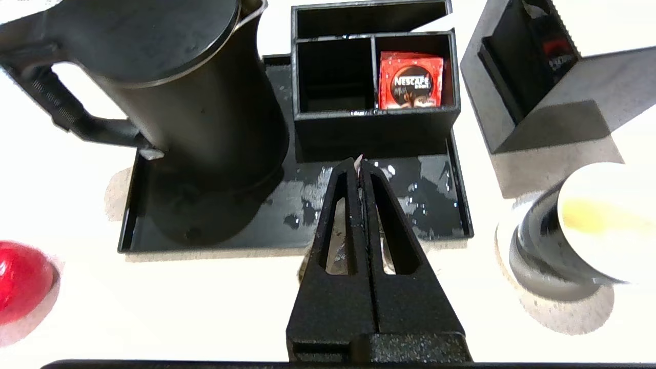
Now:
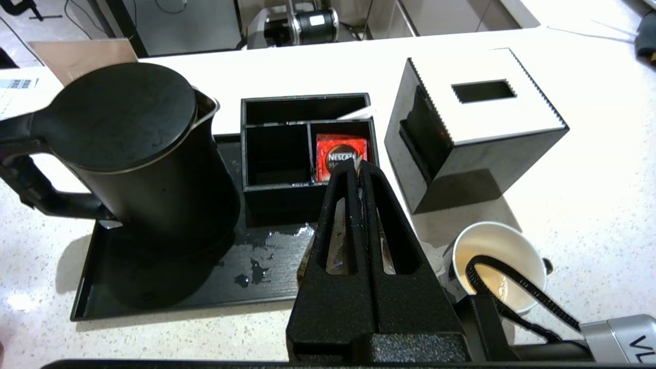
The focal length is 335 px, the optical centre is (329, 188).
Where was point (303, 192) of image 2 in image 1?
[363, 123]
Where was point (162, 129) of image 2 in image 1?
[197, 30]
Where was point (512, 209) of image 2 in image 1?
[620, 151]
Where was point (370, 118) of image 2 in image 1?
[451, 30]
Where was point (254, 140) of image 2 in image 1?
[306, 58]
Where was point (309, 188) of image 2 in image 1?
[370, 117]
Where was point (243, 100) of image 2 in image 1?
[293, 8]
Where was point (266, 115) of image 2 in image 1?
[322, 26]
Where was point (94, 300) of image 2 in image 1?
[139, 233]
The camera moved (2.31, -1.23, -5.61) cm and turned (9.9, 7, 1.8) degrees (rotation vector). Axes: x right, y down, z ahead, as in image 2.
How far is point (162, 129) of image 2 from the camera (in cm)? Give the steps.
In image 1: (197, 30)
Lens distortion: small
Corrected for the turn = (197, 30) rotated by (-9.9, -7, -1.8) degrees = (153, 94)
Disparity in y = 94 - 129 = -35 px
Pixels from centre = 94 - 188 = -94 px
Depth = (focal length · move down - pixels from centre · move ahead) / disparity = (335 · (-1.23) - (-94) · (-5.61)) / (-35) = (-412.05 - 527.34) / (-35) = -939.39 / (-35) = 26.8 cm
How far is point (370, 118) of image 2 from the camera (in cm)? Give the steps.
In image 1: (451, 30)
Lens distortion: small
Corrected for the turn = (451, 30) rotated by (-9.9, -7, -1.8) degrees = (397, 97)
Disparity in x = 397 - 370 = 27 px
Pixels from centre = 397 - 329 = 68 px
Depth = (focal length · move right - pixels from centre · move ahead) / disparity = (335 · 2.31 - 68 · (-5.61)) / 27 = (773.85 - (-381.48)) / 27 = 1155.33 / 27 = 42.8 cm
